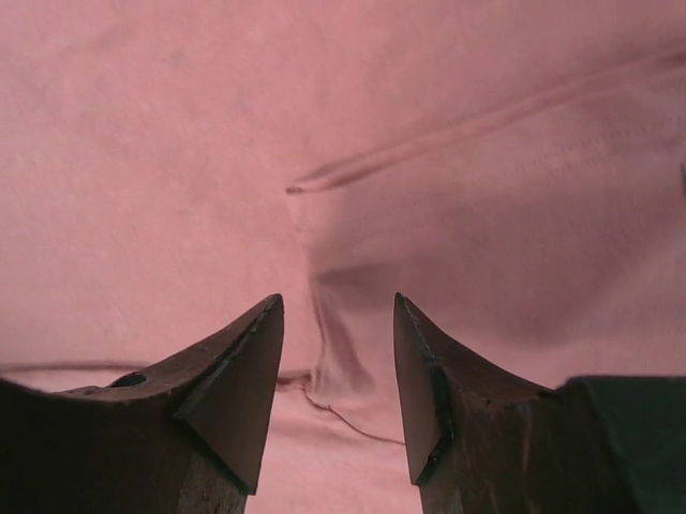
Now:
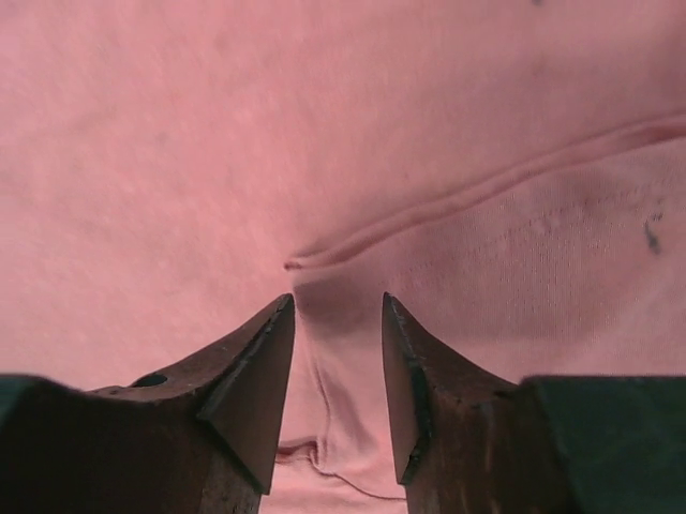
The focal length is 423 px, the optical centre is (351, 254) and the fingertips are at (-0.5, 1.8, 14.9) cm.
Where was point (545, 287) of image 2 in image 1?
[559, 231]
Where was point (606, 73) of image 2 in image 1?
out of view
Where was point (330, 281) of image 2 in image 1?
[332, 208]
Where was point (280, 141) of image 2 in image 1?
[289, 61]
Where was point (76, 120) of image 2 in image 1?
[101, 36]
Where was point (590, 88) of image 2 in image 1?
[627, 2]
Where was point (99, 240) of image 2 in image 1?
[119, 157]
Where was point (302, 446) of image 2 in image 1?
[299, 377]
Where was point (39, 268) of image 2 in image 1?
[67, 182]
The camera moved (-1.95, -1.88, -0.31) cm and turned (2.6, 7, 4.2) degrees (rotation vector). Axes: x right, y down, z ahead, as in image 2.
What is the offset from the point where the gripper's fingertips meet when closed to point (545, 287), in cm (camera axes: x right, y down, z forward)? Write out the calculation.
Same point in image 1: (559, 231)
Lens distortion: small
Without the rotation = (559, 231) rotated by (-2.6, -7, -4.2) degrees = (496, 238)
Parallax in x = 496 - 545 = -49 px
Pixels from centre = 496 - 351 = 145 px
Depth = (focal length * move right - pixels from centre * move ahead) / parallax = (423 * (-1.95) - 145 * (-0.31)) / (-49) = (-824.85 - (-44.95)) / (-49) = -779.9 / (-49) = 15.9 cm
Right of the camera = (x - centre x) * depth / focal length = (545 - 351) * 15.9 / 423 = 7.3 cm
Down from the camera = (y - centre y) * depth / focal length = (287 - 254) * 15.9 / 423 = 1.2 cm
From the fingertips = (right, down, depth) - fingertips = (7.3, 1.2, 15.9) - (-0.5, 1.8, 14.9) = (7.8, -0.6, 1.0) cm
Between the fingers? no
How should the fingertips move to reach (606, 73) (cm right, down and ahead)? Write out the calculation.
Same point in image 1: out of view, so can't triangulate
Estimated depth ~ 14.0 cm
Right of the camera = (x - centre x) * depth / focal length = (606 - 351) * 14.0 / 423 = 8.4 cm
Down from the camera = (y - centre y) * depth / focal length = (73 - 254) * 14.0 / 423 = -6.0 cm
From the fingertips = (right, down, depth) - fingertips = (8.4, -6.0, 14.0) - (-0.5, 1.8, 14.9) = (8.9, -7.8, -0.9) cm
Between the fingers? no
